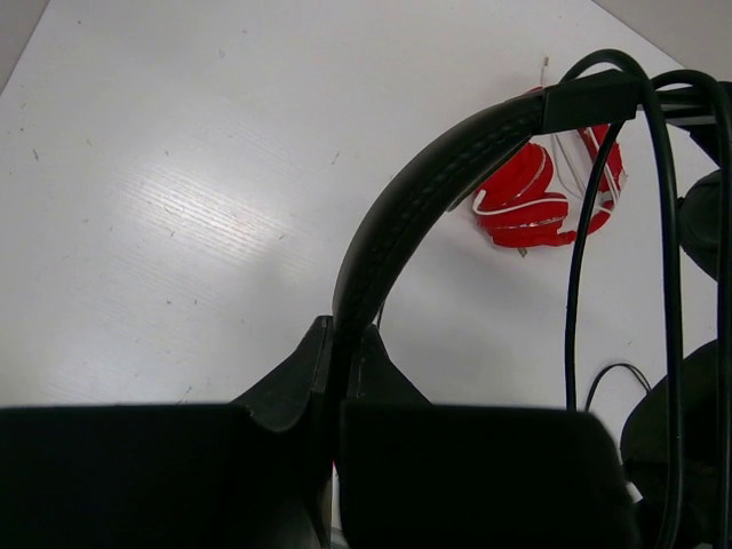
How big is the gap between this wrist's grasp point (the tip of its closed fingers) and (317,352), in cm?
3.9

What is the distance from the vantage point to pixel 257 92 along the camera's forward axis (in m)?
0.462

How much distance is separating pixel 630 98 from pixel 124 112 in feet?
1.514

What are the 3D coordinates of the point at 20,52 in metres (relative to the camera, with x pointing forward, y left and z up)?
(0.414, 0.322, 0.211)

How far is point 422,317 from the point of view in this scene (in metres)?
0.514

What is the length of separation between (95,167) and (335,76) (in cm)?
25.9

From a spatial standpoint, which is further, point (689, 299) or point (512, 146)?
point (689, 299)

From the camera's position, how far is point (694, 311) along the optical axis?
0.597 metres

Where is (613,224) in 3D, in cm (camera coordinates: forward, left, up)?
(56.3, -31.2, 6.8)

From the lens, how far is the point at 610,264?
0.565 meters

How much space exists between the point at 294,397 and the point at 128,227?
0.428m

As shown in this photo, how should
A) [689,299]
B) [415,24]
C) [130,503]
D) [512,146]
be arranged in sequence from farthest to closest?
[689,299], [415,24], [512,146], [130,503]

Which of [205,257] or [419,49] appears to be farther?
[419,49]

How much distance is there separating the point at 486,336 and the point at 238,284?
0.291m

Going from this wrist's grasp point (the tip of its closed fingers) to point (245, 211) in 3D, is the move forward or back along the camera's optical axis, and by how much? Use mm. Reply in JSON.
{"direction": "forward", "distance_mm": 316}

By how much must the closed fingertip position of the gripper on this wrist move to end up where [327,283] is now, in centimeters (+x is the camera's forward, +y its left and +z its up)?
(33.9, 3.6, 1.2)

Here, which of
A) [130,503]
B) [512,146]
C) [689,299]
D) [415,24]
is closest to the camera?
[130,503]

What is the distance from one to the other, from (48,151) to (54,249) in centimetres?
9.3

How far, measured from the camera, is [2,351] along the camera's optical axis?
0.424m

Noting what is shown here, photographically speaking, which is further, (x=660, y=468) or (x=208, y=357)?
(x=208, y=357)

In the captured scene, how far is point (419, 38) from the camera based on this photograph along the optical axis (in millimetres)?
496

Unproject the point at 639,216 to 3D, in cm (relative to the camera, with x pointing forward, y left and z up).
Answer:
(57.1, -35.1, 7.9)

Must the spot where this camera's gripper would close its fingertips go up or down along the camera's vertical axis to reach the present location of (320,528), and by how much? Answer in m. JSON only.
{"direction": "down", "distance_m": 0.031}

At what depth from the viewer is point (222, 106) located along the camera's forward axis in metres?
0.455

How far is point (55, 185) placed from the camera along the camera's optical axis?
0.426 metres

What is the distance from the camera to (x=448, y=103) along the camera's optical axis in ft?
1.663

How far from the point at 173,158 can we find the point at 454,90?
0.314 metres
